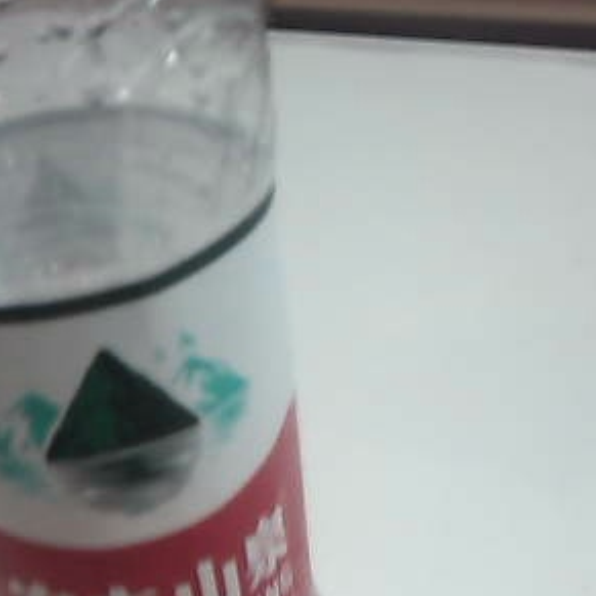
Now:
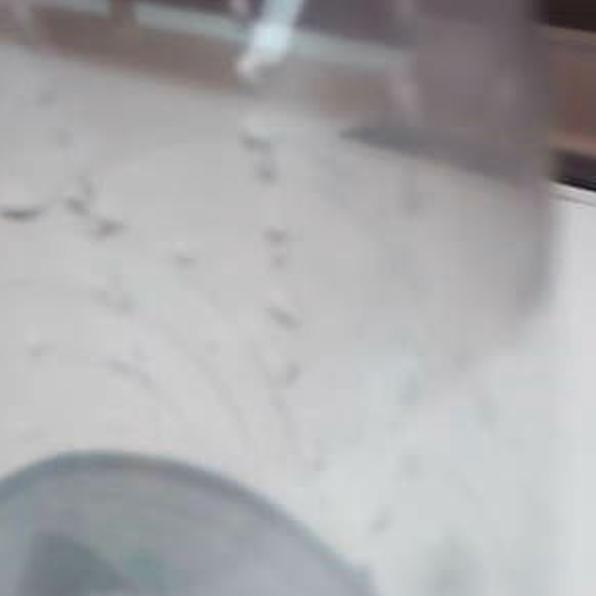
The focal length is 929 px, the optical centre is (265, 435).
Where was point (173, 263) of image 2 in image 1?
hidden
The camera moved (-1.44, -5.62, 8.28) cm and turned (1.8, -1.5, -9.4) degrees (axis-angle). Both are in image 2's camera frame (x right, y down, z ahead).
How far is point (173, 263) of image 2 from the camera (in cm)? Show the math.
Match in image 1: hidden, so can't triangulate
Estimated depth ≈ 39.9 cm
